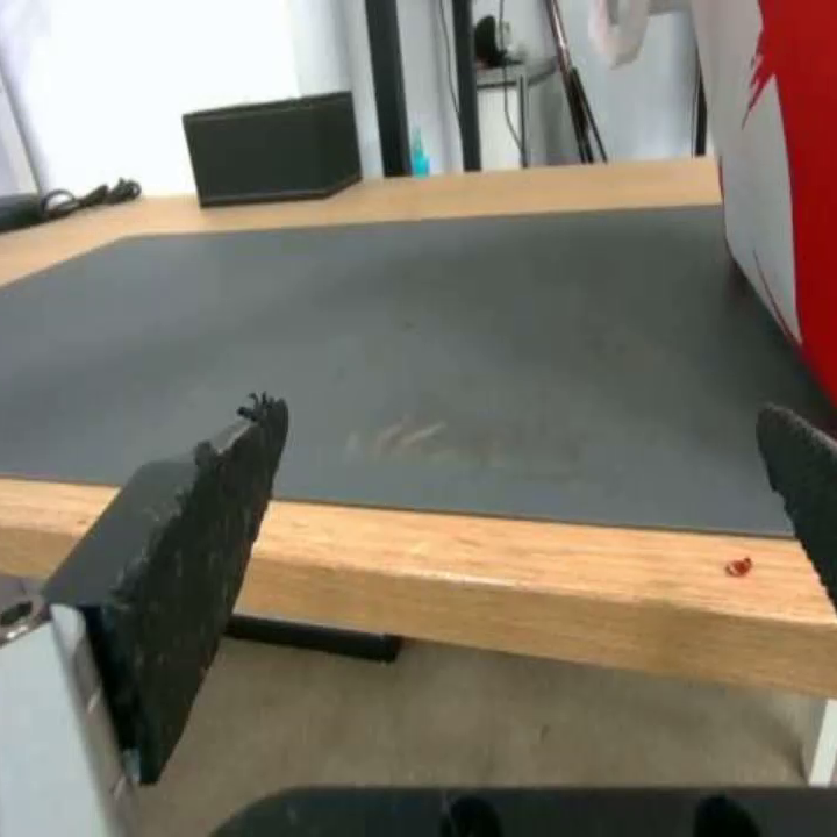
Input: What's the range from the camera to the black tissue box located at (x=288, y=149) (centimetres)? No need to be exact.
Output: ~74 centimetres.
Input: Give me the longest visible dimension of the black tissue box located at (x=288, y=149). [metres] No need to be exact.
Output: ~0.23 metres.
